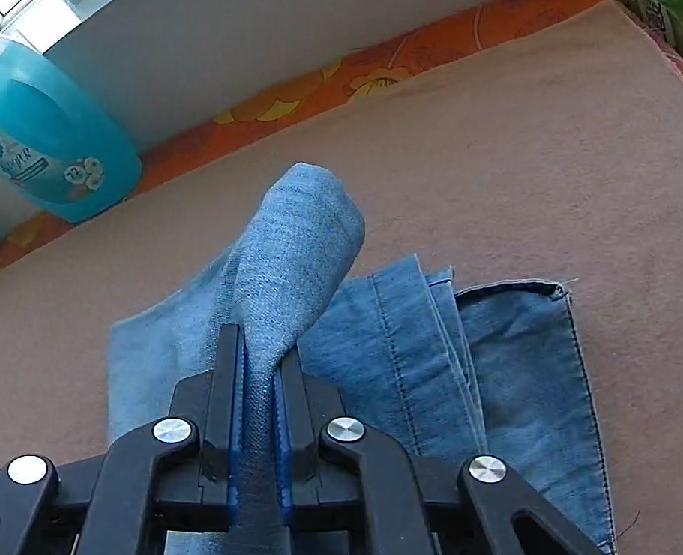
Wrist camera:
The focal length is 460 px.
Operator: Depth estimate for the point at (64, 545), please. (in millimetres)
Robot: The point at (64, 545) sits 59 millimetres from the camera.
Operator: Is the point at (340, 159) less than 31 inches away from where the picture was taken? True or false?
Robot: True.
